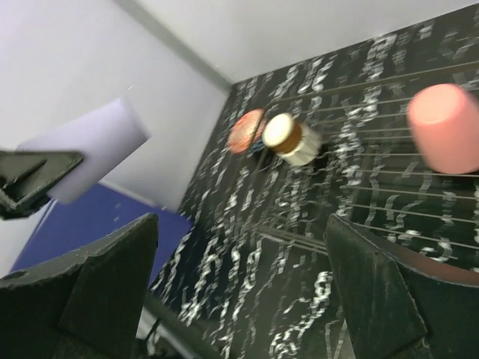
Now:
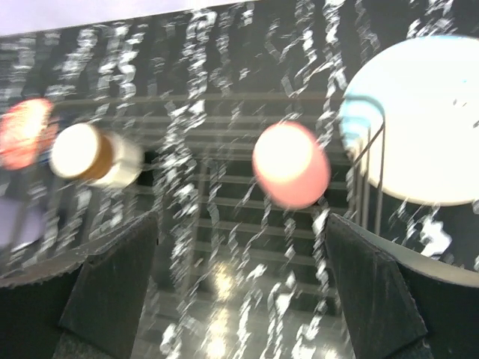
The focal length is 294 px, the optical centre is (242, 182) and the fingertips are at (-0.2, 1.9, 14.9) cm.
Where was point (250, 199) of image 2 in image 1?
[411, 172]
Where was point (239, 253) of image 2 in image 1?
[393, 216]
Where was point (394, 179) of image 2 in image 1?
out of view
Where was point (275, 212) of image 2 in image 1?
[436, 187]
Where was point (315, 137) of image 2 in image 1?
out of view
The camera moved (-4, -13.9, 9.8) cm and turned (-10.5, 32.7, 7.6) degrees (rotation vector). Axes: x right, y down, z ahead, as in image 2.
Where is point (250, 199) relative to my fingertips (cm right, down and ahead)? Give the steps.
In image 1: (411, 172)
Lens distortion: small
Corrected for the turn = (411, 172) rotated by (10.5, -32.7, -7.6) degrees = (223, 111)
Disparity in y = 111 - 199 = -88 px
Pixels from centre = 111 - 182 = -71 px
Depth = (focal length * move down - pixels from centre * move ahead) / disparity = (294 * (-13.9) - (-71) * 9.8) / (-88) = (-4086.6 - (-695.8)) / (-88) = -3390.8 / (-88) = 38.5 cm
Right of the camera = (x - centre x) * depth / focal length = (250 - 242) * 38.5 / 294 = 1.0 cm
Down from the camera = (y - centre y) * depth / focal length = (199 - 182) * 38.5 / 294 = 2.2 cm
From the fingertips = (right, down, depth) - fingertips = (1.0, 2.2, 38.5) - (-0.2, 1.9, 14.9) = (1.2, 0.3, 23.6) cm
Would the fingertips close on that exact spot? no
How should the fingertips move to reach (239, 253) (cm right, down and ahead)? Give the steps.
In image 1: (393, 216)
Lens distortion: small
Corrected for the turn = (393, 216) rotated by (10.5, -32.7, -7.6) degrees = (213, 152)
Disparity in y = 152 - 253 = -101 px
Pixels from centre = 152 - 182 = -30 px
Depth = (focal length * move down - pixels from centre * move ahead) / disparity = (294 * (-13.9) - (-30) * 9.8) / (-101) = (-4086.6 - (-294)) / (-101) = -3792.6 / (-101) = 37.6 cm
Right of the camera = (x - centre x) * depth / focal length = (239 - 242) * 37.6 / 294 = -0.4 cm
Down from the camera = (y - centre y) * depth / focal length = (253 - 182) * 37.6 / 294 = 9.1 cm
From the fingertips = (right, down, depth) - fingertips = (-0.4, 9.1, 37.6) - (-0.2, 1.9, 14.9) = (-0.2, 7.2, 22.7) cm
Would the fingertips close on that exact spot? no
